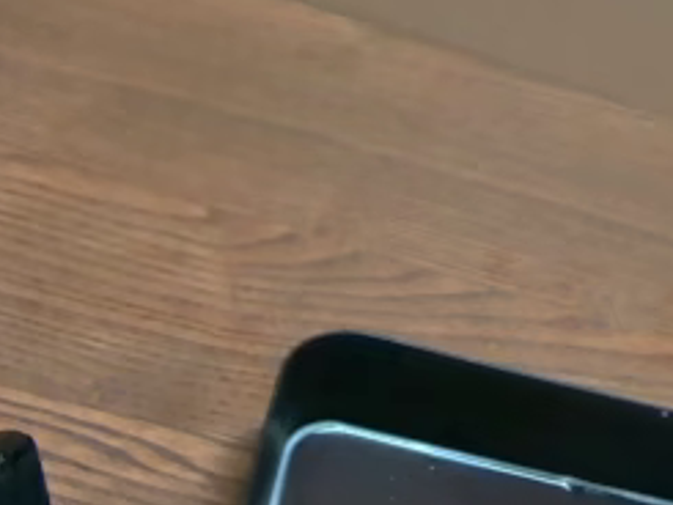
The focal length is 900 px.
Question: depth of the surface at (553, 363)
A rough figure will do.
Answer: Approximately 0.37 m.

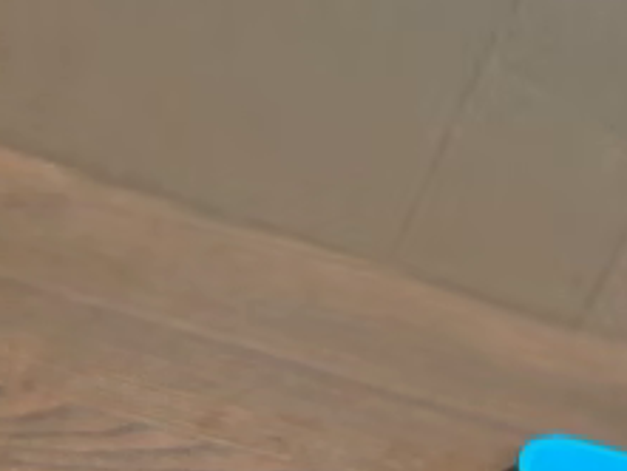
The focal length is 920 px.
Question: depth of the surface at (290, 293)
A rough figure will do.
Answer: Approximately 0.55 m.

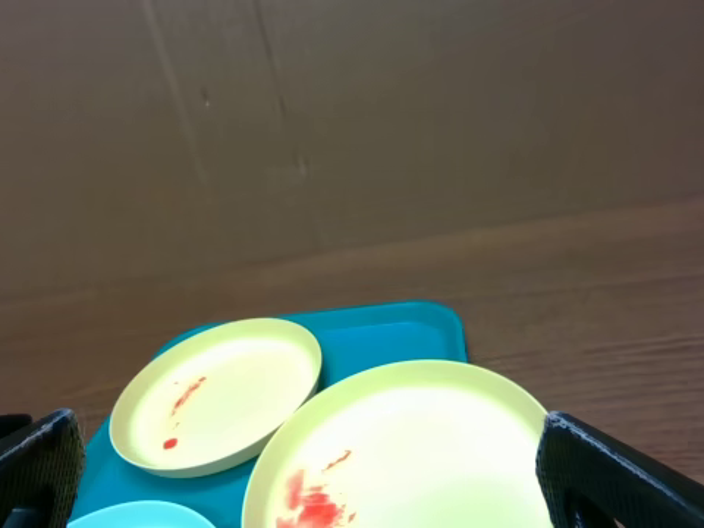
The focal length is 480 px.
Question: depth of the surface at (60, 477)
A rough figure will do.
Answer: Approximately 0.08 m.

